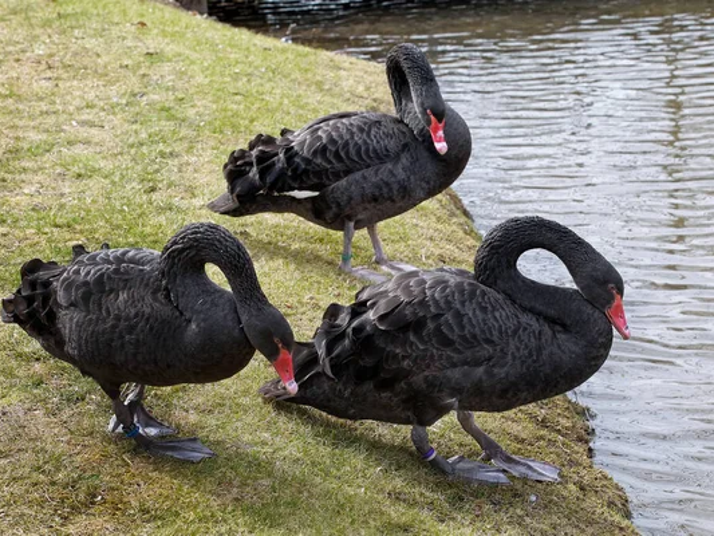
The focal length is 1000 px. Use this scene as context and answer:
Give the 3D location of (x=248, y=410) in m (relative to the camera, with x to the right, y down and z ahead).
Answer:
(-0.54, 0.72, 5.05)

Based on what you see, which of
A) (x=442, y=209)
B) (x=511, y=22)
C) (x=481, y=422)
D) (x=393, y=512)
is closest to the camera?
(x=393, y=512)

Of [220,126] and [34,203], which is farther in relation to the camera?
[220,126]

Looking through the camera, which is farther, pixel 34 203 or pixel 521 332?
pixel 34 203

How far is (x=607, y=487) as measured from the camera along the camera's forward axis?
5.23 metres

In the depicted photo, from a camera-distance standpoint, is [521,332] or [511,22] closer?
[521,332]

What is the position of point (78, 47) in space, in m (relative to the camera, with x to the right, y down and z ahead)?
(-3.10, -2.45, 11.22)

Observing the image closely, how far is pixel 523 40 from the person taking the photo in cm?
1505

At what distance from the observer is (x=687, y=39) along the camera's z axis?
14.3 metres

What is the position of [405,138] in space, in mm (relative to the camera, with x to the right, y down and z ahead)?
(326, -875, 6794)

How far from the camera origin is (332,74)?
467 inches

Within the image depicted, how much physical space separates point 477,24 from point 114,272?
12.7 meters

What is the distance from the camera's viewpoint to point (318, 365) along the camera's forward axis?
15.8 feet

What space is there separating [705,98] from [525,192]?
3.44 m

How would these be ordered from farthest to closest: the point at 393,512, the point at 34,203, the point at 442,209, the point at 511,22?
the point at 511,22, the point at 442,209, the point at 34,203, the point at 393,512

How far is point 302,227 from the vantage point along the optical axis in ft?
24.9

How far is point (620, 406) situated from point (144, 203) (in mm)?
3656

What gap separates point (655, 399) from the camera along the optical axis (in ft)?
20.5

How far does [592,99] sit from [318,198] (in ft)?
20.3

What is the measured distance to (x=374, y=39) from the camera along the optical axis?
630 inches

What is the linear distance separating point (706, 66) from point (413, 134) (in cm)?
740

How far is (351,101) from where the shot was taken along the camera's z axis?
10.8 m

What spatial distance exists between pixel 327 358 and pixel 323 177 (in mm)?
2248
